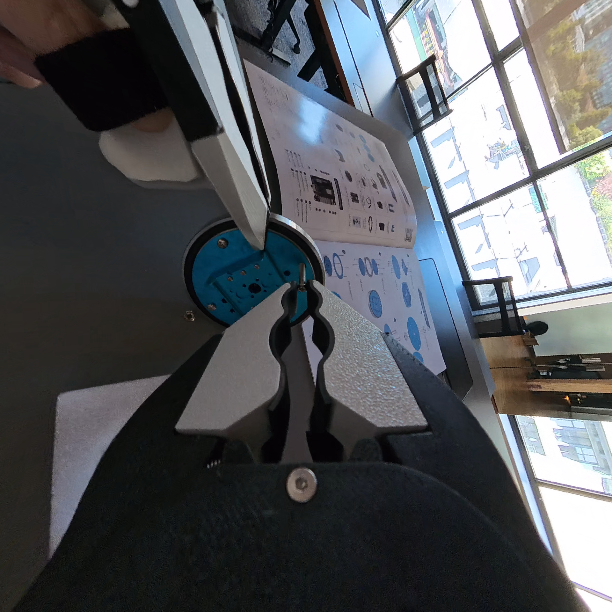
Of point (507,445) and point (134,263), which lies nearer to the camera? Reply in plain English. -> That would be point (134,263).
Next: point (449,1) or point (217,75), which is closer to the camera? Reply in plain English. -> Point (217,75), I think.
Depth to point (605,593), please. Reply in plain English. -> Estimated at 2.83 m.
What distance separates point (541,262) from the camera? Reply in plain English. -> Roughly 2.67 m.
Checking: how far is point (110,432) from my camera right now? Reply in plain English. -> It's about 0.14 m away.
